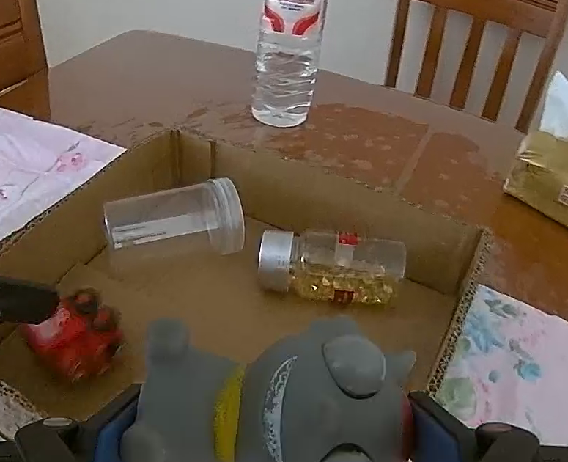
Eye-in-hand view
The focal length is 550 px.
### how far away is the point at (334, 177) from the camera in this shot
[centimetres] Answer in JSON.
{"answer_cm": 36.9}

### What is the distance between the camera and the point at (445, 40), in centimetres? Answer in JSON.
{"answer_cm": 114.7}

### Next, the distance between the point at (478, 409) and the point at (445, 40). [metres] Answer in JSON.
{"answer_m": 1.025}

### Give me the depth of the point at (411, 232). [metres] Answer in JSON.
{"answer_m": 0.361}

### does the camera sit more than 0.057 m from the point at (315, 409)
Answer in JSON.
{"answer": true}

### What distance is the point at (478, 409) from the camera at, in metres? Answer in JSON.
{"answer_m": 0.312}

